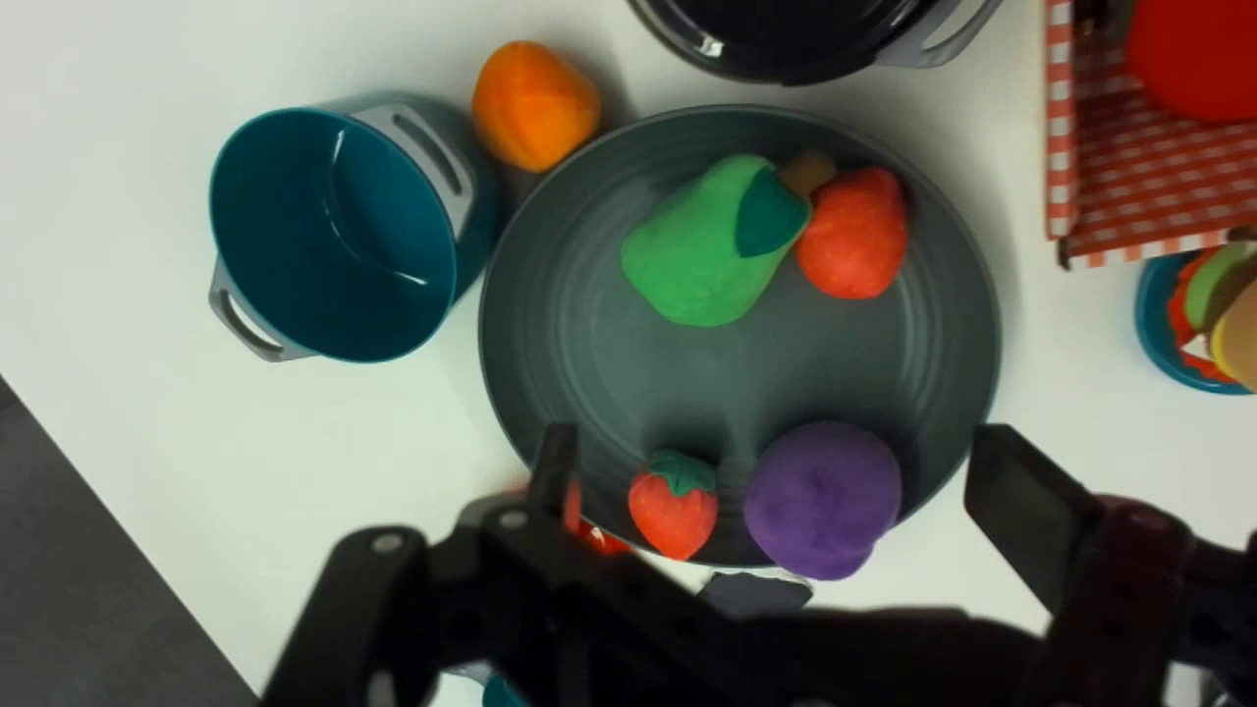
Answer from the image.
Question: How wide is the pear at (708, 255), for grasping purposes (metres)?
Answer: 0.074

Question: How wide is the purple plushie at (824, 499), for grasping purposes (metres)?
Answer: 0.067

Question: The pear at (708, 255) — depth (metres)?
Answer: 0.294

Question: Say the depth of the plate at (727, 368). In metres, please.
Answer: 0.391

